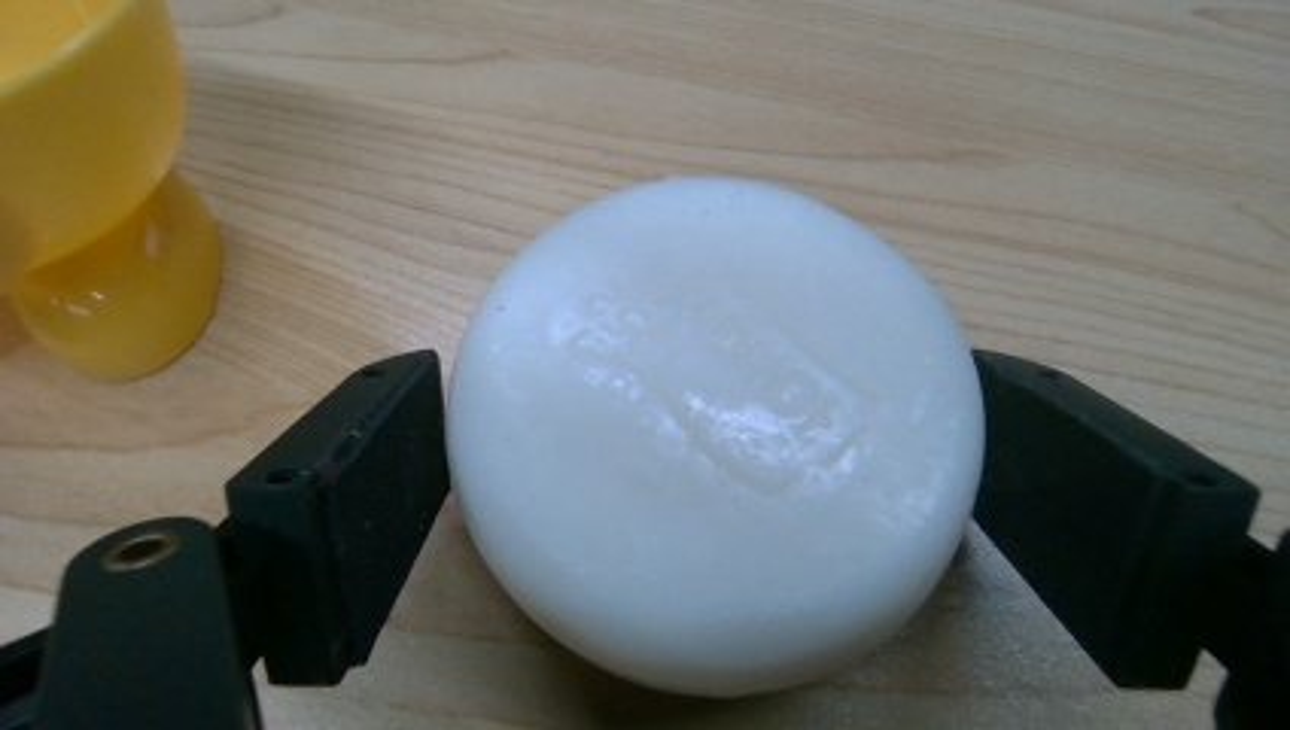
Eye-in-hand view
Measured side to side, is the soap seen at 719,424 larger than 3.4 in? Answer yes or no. no
